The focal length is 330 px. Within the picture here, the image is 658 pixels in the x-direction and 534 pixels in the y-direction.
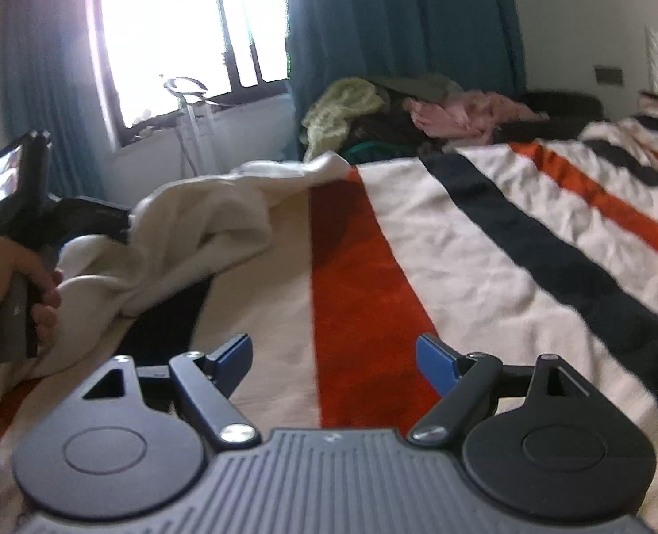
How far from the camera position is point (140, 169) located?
1.52 metres

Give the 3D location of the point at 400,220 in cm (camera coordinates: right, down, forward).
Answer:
(9.2, -6.0, 41.7)

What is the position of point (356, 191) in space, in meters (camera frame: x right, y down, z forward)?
(0.044, -0.121, 0.519)

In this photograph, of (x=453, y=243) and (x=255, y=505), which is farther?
(x=453, y=243)

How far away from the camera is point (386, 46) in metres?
1.36

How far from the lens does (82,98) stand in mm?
1243

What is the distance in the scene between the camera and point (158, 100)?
59.58 inches

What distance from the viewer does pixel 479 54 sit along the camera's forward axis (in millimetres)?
1427

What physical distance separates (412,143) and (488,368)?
124.7cm

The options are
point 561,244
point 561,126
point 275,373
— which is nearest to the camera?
point 275,373

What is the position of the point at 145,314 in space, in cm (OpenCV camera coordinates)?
(-19.9, 5.3, 31.7)

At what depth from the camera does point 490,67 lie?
1.47 metres

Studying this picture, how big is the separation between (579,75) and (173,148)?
2.14 m

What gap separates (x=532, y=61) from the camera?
137.3 centimetres

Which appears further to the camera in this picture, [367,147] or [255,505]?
[367,147]

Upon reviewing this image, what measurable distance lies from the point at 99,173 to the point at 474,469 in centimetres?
200.8

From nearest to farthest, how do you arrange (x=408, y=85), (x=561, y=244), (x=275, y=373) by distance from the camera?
(x=275, y=373), (x=561, y=244), (x=408, y=85)

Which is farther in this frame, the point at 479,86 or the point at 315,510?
the point at 479,86

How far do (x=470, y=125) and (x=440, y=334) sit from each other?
1.15m

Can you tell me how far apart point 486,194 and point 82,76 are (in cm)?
199.2

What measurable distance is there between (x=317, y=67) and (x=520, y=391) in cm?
161.2

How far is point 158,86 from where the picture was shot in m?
1.48

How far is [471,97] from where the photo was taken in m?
1.22
